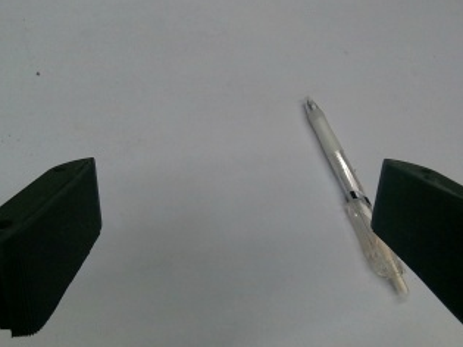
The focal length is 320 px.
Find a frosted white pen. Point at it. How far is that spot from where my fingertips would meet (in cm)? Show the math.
Where the fingertips would meet: at (244, 176), depth ≈ 11.2 cm
Frosted white pen: at (381, 258), depth ≈ 19.0 cm
Forward = object depth - fingertip depth = 19.0 - 11.2 = 7.8 cm
Right of the fingertips ≈ 8.9 cm
Down from the fingertips ≈ 5.0 cm
Distance = √(forward² + right² + down²) = √(7.8² + 8.9² + 5.0²) = 12.8 cm
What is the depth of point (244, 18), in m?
0.30
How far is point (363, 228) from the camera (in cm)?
20.0
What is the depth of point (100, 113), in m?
0.23
